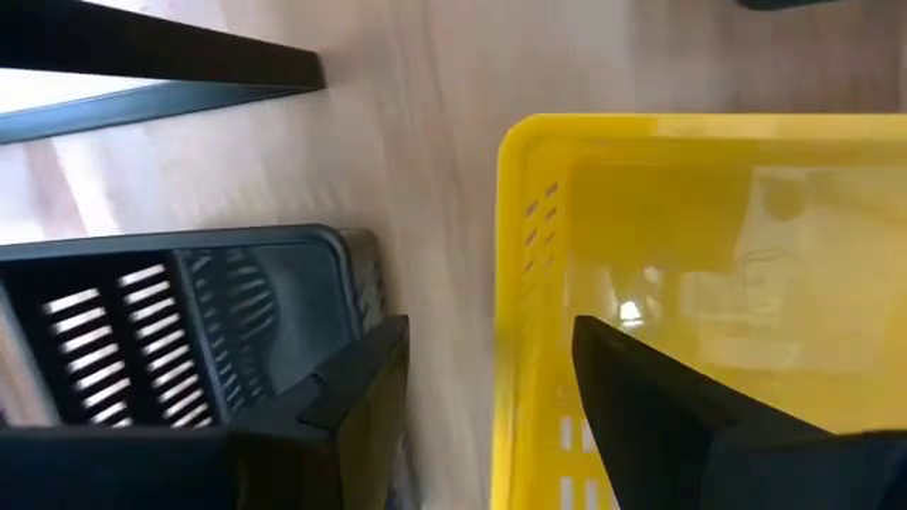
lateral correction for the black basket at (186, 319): Left
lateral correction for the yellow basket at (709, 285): Right
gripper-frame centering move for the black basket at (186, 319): Left: 11.8 cm / down: 3.0 cm
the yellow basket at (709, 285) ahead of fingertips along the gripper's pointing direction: 3.2 cm
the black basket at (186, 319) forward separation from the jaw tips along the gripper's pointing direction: 6.6 cm
